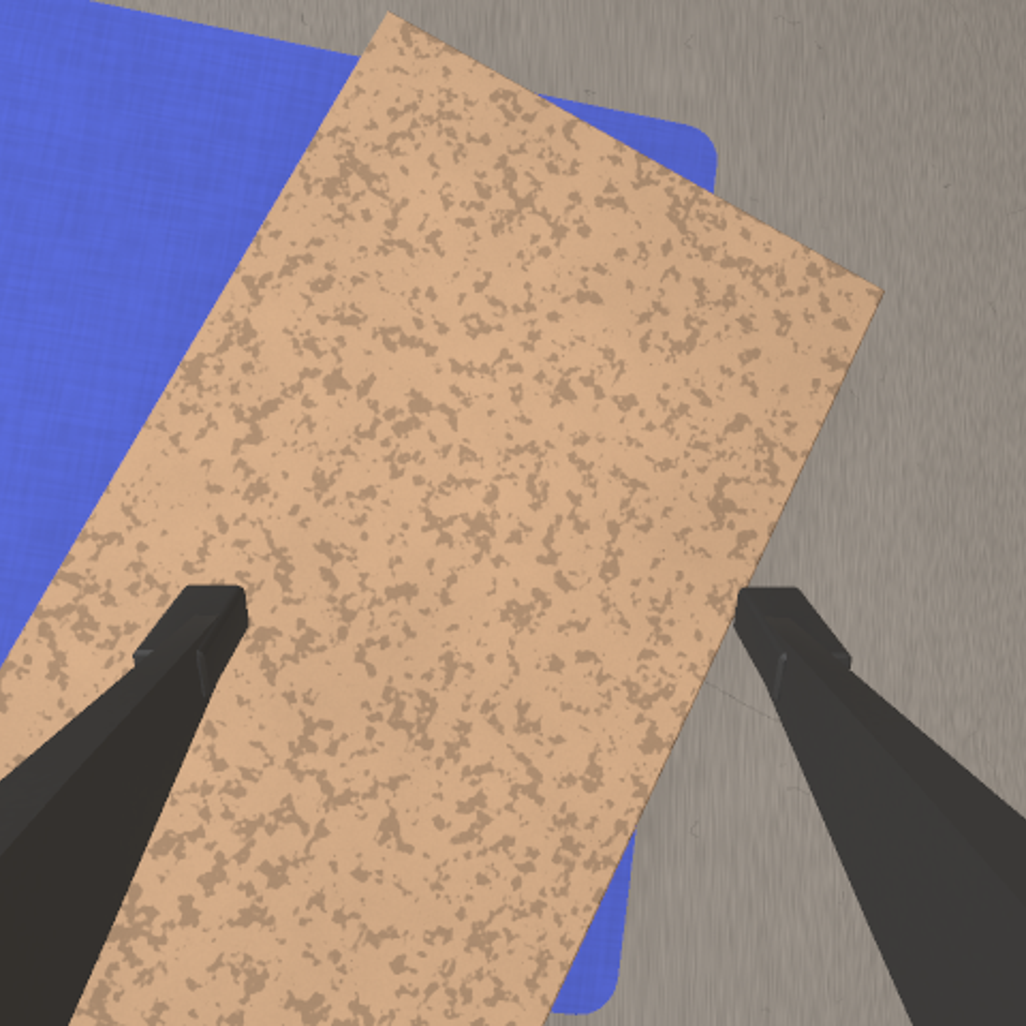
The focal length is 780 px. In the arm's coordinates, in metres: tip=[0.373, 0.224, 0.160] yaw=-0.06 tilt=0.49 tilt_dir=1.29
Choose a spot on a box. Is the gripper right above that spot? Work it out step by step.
Box: at (430, 554)
Going straight down, the gripper lands at: (455, 597)
Error right in the image: about -0.006 m
Error up in the image: about 0.010 m
Image right, in the arm's axes = (cos(yaw), sin(yaw)) = (cos(-0.06), sin(-0.06)) = (0.998, -0.060)
Image up, in the arm's axes = (-sin(yaw), cos(yaw)) = (0.060, 0.998)
Move = error right * image right + error up * image up = -0.006 * (0.998, -0.060) + 0.010 * (0.060, 0.998) = (-0.005, 0.010) m
New position = tip + move = (0.373, 0.224) + (-0.005, 0.010) = (0.368, 0.234) m
Length of the move = sqrt((-0.005)^2 + 0.010^2) = 0.011 m
Lined up (within 0.02 m)? 0.011 < 0.02, so yes
